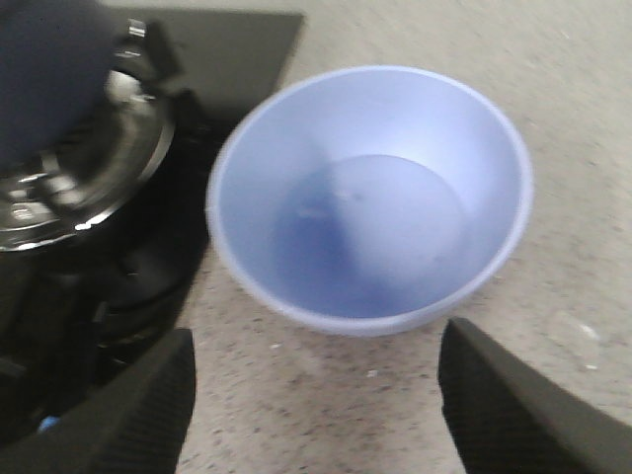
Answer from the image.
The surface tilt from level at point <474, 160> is 68°.
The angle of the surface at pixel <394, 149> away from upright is 21°.
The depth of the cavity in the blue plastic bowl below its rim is 65 millimetres.
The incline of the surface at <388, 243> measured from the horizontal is 4°.
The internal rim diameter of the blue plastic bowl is 139 millimetres.
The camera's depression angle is 59°.
